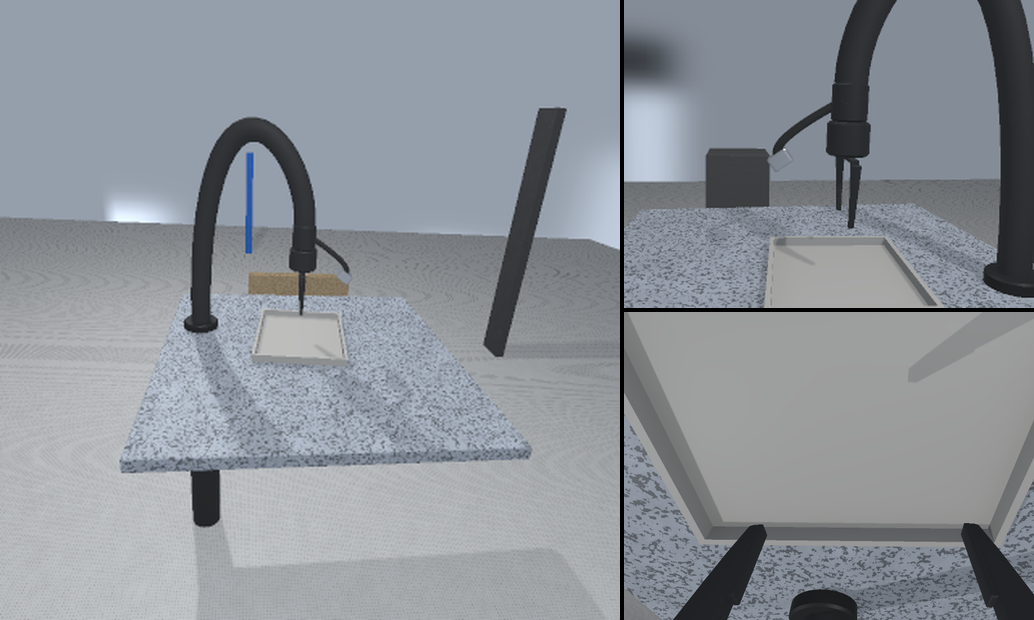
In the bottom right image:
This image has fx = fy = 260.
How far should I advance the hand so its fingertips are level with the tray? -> ~0.089 meters
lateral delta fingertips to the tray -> 0.014 meters to the left
